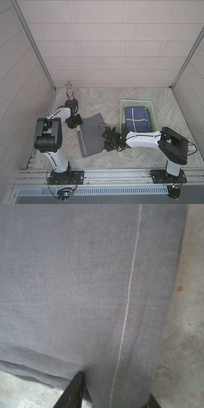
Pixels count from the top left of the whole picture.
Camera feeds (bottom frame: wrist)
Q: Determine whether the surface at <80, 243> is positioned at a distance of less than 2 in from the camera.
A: no
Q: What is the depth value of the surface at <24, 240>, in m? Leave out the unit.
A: 0.086
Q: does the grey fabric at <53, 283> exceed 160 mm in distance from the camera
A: no
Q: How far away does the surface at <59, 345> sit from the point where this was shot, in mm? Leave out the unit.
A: 95
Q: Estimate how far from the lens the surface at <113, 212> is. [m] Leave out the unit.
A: 0.066
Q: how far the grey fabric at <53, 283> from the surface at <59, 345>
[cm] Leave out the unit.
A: 4.7
